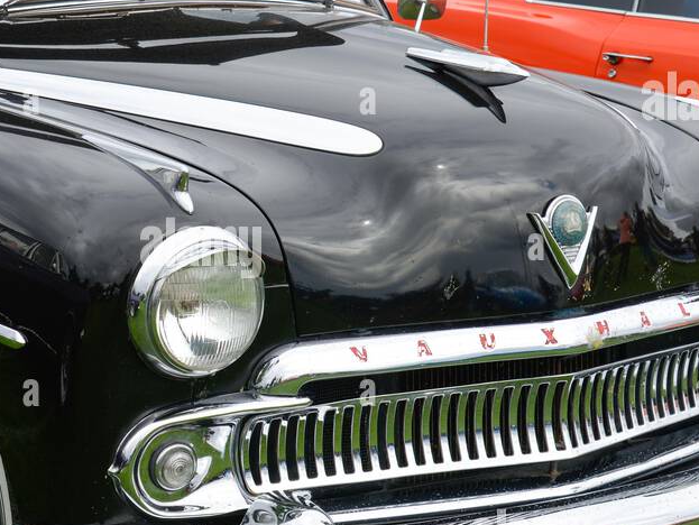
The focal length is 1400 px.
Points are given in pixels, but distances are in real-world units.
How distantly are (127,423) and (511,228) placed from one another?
0.84 m

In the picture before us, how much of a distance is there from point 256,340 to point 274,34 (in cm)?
126

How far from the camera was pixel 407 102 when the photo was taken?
9.60ft

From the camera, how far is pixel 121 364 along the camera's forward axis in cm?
226

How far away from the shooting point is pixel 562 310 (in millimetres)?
2674

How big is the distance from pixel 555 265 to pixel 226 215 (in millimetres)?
659

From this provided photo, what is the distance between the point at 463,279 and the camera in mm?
2585

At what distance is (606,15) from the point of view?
6.00 m

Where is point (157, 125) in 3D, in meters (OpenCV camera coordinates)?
(-0.38, -0.27, 2.79)

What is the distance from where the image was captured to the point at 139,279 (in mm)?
2248

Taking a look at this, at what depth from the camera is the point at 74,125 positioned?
2.70m

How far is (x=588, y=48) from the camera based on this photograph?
5911 mm

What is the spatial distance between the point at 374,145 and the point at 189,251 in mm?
583

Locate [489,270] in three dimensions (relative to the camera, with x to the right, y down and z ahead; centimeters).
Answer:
(25, 2, 261)

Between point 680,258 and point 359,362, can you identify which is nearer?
point 359,362

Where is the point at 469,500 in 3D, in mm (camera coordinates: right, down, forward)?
(214, 428, 2544)

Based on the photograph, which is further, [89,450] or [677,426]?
[677,426]

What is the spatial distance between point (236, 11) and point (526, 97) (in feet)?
2.94

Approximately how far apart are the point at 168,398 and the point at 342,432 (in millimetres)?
328

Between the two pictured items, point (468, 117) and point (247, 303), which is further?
point (468, 117)

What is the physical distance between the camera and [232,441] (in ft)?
7.69
